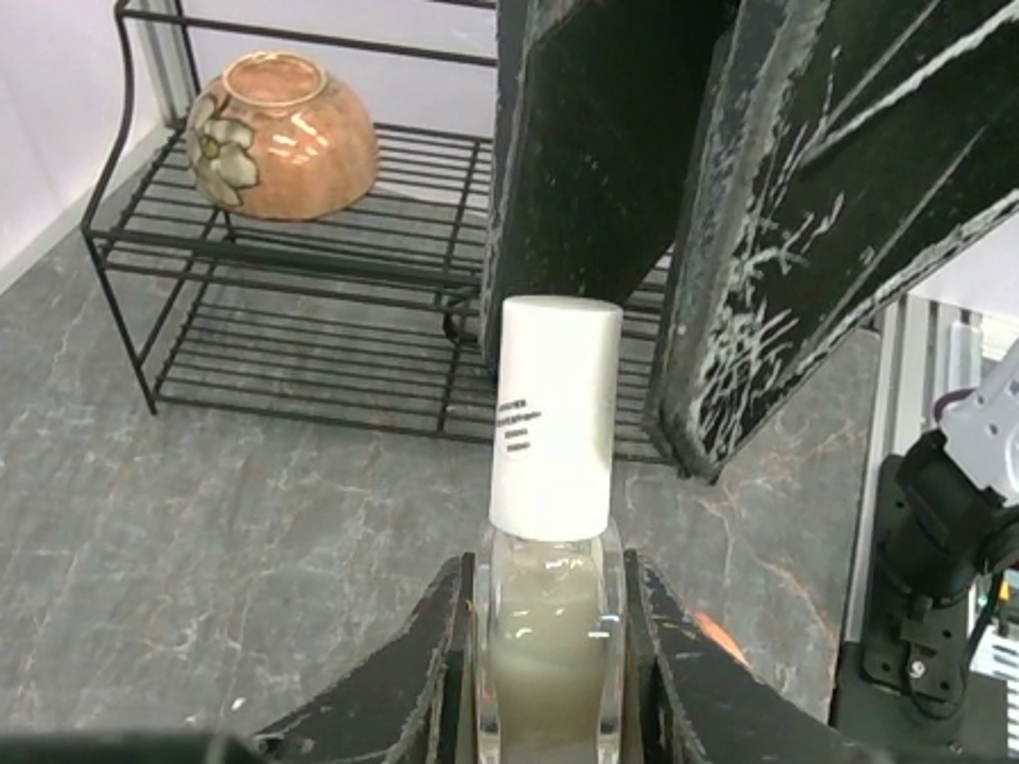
**Quick check: the brown flowered bowl wider than 5.7 centimetres?**
yes

**Give me the width of the white cap, please.**
1.5 centimetres wide.

**I'd like the real length of the white cap, please.**
3.1 centimetres, roughly.

